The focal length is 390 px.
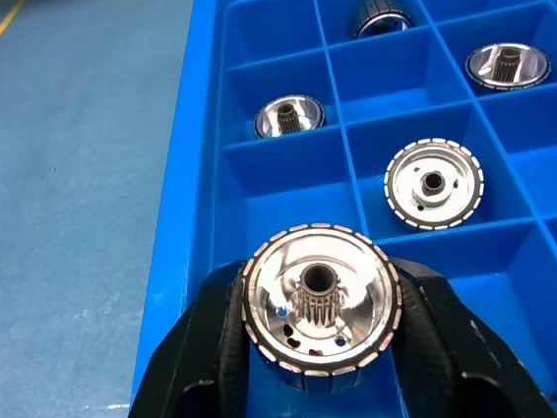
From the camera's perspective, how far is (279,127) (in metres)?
0.187

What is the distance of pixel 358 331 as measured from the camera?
86mm

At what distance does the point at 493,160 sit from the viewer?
5.72 inches

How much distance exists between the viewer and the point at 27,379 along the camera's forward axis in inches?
7.26

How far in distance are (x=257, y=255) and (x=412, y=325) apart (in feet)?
0.133

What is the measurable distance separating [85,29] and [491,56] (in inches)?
15.98

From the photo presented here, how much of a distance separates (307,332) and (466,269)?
8.6 cm

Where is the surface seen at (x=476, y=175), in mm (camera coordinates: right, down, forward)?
(75, -13, 145)

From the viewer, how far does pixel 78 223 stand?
9.50 inches

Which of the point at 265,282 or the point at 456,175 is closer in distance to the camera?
the point at 265,282

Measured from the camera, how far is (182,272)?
108mm

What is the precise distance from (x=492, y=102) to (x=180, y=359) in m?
0.156

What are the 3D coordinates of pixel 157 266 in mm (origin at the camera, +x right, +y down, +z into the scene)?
(-36, 17, 113)

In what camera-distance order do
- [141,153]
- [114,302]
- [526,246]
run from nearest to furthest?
1. [526,246]
2. [114,302]
3. [141,153]

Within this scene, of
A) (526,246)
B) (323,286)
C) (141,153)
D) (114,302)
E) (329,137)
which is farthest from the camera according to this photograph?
(141,153)

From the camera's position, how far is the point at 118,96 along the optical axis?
31.9 centimetres

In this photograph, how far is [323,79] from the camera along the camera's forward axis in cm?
20.4

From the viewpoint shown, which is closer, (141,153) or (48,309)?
(48,309)

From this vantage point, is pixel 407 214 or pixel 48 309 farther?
pixel 48 309

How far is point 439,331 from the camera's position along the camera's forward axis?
6.7 centimetres

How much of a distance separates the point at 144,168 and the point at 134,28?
0.213m

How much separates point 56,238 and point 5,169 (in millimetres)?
104

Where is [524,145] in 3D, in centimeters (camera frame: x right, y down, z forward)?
(11.2, -2.9, 17.5)
